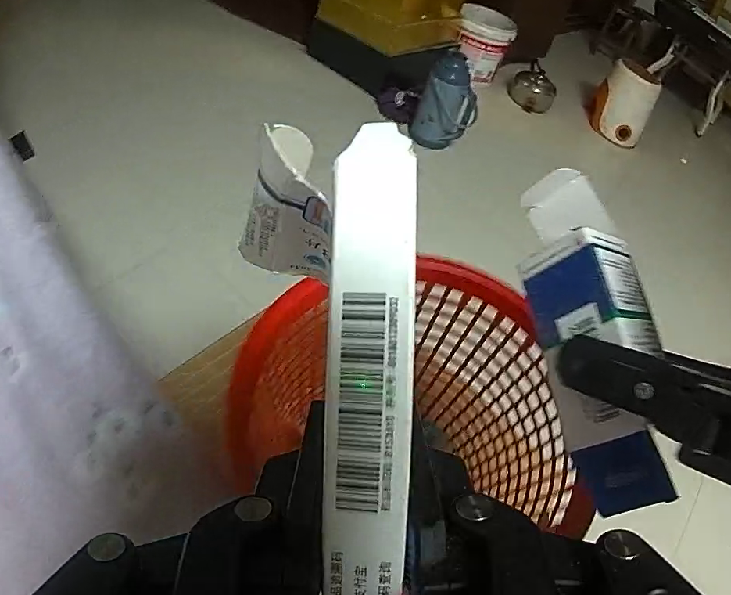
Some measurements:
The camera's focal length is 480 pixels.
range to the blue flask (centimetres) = 155
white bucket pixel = [485, 39]
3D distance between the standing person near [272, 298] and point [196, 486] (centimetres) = not in frame
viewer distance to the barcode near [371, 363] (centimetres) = 7
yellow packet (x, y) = yellow packet not visible
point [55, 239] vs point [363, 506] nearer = point [363, 506]
